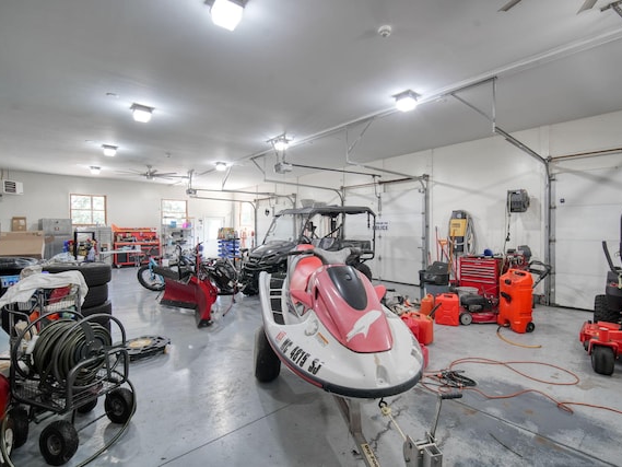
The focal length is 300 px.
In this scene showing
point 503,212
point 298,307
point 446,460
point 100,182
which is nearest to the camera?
point 446,460

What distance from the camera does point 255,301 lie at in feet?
19.7

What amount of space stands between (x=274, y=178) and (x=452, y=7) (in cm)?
921

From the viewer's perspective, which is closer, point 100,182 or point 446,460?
point 446,460

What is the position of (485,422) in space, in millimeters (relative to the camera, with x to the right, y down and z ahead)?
(1280, 1383, 2135)

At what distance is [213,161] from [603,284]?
30.2ft

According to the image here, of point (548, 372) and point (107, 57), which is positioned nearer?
point (548, 372)

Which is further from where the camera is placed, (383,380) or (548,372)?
(548,372)

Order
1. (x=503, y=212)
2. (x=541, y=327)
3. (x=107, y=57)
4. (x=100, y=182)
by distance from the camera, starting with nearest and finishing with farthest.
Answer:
(x=107, y=57), (x=541, y=327), (x=503, y=212), (x=100, y=182)

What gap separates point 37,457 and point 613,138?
7.83m

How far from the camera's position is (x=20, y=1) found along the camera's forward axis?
2571 mm

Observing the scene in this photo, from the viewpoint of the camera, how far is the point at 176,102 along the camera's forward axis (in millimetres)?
4667

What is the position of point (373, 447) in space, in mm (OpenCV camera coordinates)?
(401, 1372, 1896)

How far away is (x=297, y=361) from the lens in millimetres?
1666

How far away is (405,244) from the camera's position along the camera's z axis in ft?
25.2

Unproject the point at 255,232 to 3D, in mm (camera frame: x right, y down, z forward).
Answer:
(-2356, -44, 12772)

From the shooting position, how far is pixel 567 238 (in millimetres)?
5213

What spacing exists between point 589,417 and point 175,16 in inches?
186

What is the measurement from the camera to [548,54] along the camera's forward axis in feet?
10.2

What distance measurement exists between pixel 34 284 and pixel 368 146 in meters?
6.38

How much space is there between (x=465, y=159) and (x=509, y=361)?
4.74 metres

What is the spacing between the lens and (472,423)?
2.13m

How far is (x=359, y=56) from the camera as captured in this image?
10.9 ft
